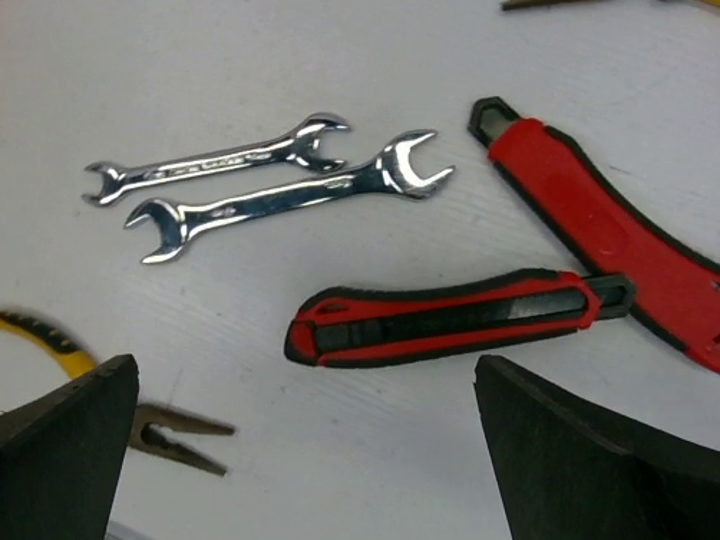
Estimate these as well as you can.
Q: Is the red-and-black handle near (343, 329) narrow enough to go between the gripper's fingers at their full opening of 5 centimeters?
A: yes
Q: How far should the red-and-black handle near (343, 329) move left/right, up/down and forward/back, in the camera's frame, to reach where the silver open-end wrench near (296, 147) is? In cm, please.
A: left 2.3 centimeters, up 9.0 centimeters, forward 1.6 centimeters
